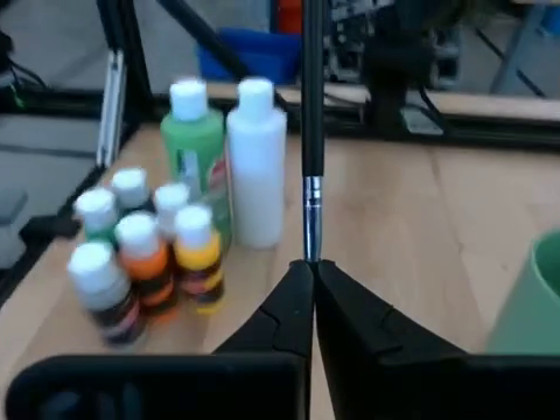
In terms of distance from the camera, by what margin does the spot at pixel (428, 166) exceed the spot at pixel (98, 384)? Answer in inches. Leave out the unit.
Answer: 18.5
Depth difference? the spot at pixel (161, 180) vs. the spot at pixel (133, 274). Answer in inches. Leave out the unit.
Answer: 7.6
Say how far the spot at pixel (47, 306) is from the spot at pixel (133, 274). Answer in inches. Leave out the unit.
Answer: 4.6
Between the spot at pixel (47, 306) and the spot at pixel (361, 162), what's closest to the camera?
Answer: spot at pixel (47, 306)
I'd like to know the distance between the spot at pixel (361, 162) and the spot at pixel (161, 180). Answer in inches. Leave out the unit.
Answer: 10.1
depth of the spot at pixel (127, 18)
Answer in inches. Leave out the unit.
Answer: 18.7
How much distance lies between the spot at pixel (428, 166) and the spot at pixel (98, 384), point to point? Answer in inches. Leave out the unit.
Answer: 20.5
